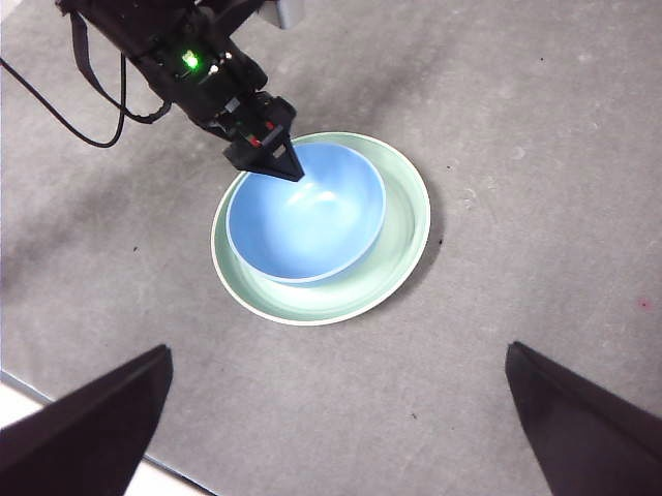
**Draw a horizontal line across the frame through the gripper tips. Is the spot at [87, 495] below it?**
Yes.

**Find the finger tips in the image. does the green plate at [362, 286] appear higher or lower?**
Higher.

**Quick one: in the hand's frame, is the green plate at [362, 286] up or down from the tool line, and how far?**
Down 0.107m.

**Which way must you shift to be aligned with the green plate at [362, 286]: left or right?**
Right.

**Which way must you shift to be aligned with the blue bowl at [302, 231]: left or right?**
Left.

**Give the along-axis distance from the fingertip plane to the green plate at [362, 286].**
0.260m.

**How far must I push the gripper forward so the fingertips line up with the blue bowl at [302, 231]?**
0.311m.

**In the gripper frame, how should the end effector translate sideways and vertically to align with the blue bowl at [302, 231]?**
Left 0.035m; down 0.074m.

